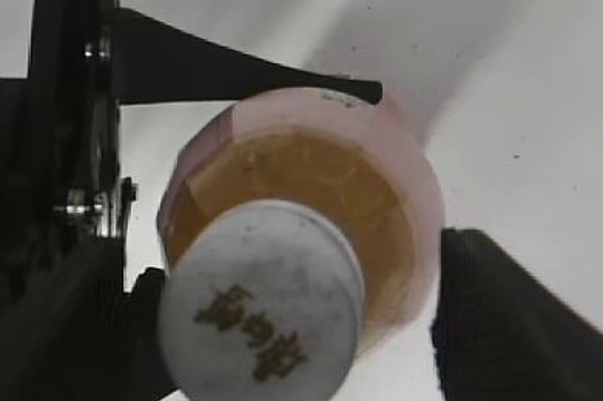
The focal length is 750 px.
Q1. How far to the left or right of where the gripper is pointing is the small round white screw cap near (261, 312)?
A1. Left: 3 millimeters

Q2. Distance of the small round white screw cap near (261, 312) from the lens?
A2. 103 millimeters

